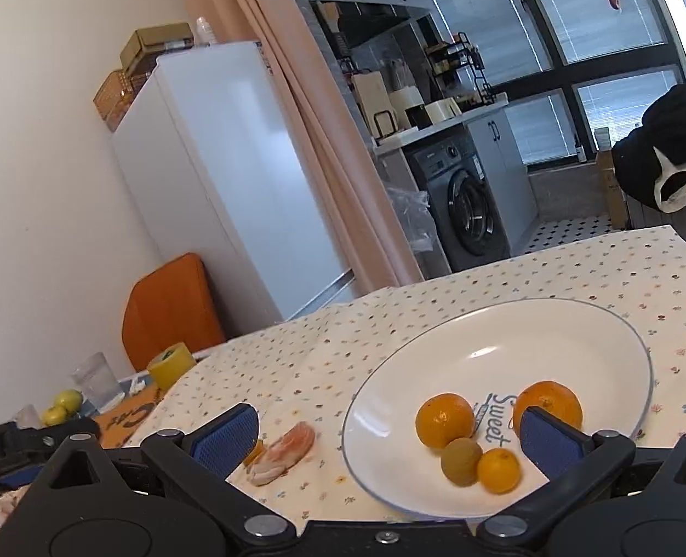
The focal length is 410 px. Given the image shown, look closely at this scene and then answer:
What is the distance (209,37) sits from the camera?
119.0 centimetres

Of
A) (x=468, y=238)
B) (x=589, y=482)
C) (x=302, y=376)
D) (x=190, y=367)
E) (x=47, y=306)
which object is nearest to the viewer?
(x=589, y=482)

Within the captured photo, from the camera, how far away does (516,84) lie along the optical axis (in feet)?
7.707

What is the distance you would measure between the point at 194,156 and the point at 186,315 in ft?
1.582

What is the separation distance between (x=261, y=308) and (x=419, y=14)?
2157 millimetres

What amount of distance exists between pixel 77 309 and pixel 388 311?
47.49 inches

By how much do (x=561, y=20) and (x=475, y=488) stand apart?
2770 millimetres

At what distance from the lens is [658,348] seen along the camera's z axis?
8.96 inches

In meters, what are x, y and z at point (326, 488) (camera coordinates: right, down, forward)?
(-0.015, 0.150, 0.267)

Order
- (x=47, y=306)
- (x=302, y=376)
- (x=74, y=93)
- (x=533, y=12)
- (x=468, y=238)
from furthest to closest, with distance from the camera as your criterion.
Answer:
(x=533, y=12) → (x=468, y=238) → (x=74, y=93) → (x=47, y=306) → (x=302, y=376)

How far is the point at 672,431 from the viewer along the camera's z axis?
0.165 m

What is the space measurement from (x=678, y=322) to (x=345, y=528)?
0.316m

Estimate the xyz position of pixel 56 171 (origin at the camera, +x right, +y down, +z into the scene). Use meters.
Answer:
(-1.050, -0.406, 1.179)

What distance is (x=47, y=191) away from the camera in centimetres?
115.6

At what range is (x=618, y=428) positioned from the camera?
169 mm

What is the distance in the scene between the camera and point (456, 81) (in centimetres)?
257.0

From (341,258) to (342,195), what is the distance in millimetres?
204

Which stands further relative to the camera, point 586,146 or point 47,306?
point 586,146

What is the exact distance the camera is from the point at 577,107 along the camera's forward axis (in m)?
2.157

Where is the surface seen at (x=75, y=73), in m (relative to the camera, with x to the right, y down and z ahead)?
(-1.077, -0.824, 1.205)

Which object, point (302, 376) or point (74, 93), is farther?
point (74, 93)

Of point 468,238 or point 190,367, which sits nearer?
point 190,367

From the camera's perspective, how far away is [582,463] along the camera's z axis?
0.217ft
